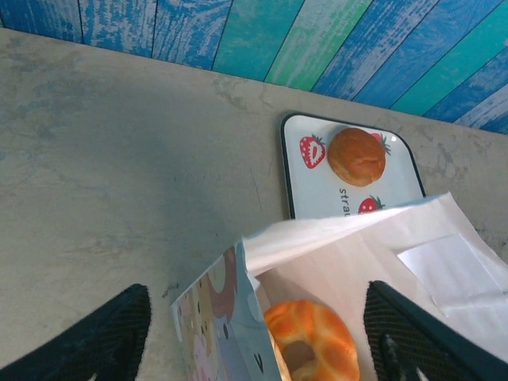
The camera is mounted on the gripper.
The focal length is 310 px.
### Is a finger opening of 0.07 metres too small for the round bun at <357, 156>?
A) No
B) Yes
B

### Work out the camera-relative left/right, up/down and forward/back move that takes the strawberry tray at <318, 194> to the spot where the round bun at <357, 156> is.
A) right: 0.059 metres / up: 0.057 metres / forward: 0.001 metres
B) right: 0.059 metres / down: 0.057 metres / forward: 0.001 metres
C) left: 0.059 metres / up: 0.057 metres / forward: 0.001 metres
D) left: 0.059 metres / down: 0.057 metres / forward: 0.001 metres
A

